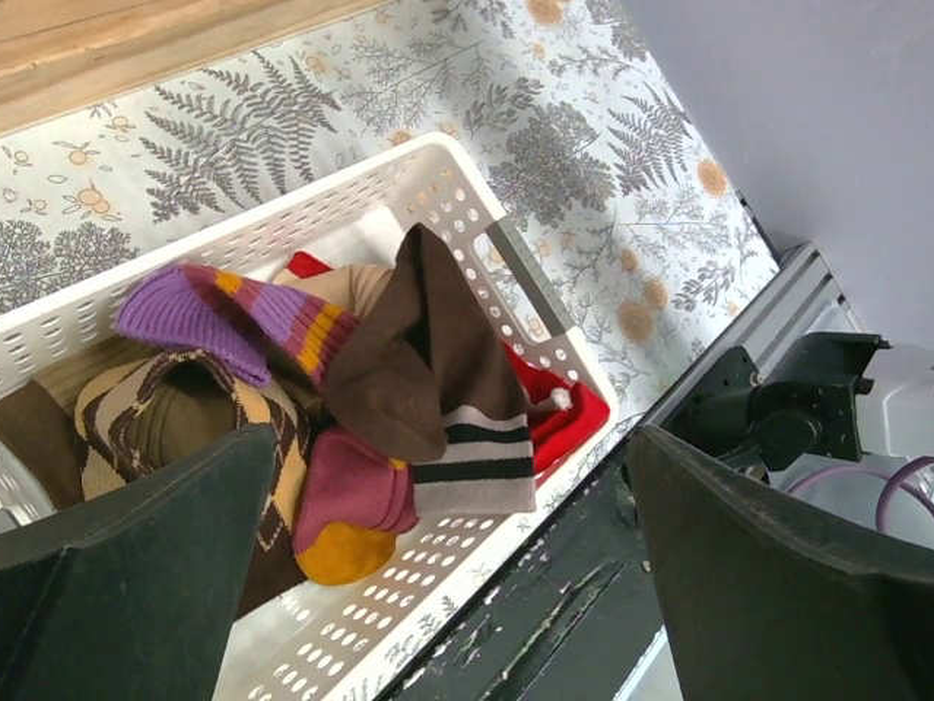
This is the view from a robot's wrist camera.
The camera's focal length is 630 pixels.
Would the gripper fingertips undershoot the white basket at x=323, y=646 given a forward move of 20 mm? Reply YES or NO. NO
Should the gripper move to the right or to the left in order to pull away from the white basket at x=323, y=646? right
